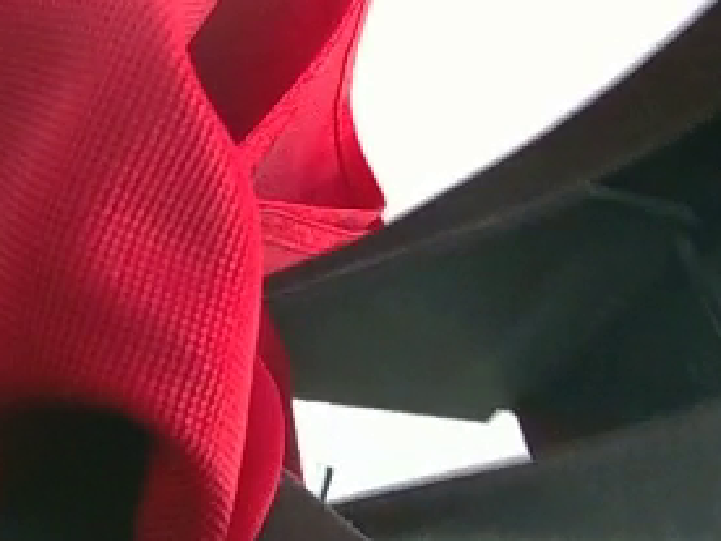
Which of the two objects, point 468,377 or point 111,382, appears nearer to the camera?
point 111,382

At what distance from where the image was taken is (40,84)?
75 mm

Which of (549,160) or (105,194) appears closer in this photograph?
(105,194)

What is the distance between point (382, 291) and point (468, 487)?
0.04 m

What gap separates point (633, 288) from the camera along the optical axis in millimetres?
178

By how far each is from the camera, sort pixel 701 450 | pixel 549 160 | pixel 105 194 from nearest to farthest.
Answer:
pixel 105 194 → pixel 701 450 → pixel 549 160

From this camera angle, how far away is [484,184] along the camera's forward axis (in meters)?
0.17

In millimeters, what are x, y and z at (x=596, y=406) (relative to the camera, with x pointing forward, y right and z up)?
(188, 40, -24)

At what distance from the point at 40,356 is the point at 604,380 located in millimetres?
131

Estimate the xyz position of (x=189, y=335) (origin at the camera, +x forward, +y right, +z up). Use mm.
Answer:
(76, -13, -5)

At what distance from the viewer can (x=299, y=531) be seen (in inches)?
3.36

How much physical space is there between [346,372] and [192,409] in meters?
0.10

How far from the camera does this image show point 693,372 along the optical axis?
0.567 feet

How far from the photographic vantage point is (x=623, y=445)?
137 millimetres

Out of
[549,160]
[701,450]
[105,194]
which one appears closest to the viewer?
[105,194]

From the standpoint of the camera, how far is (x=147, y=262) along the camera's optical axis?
0.07 meters

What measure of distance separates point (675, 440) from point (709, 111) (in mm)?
50

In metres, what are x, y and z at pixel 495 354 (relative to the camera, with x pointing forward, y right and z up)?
(0.183, 0.022, -0.014)

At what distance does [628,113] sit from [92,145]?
0.11m

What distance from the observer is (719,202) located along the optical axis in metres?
0.17

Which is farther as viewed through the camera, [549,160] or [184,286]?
[549,160]

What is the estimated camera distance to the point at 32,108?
75 mm

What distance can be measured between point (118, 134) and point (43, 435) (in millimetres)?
27
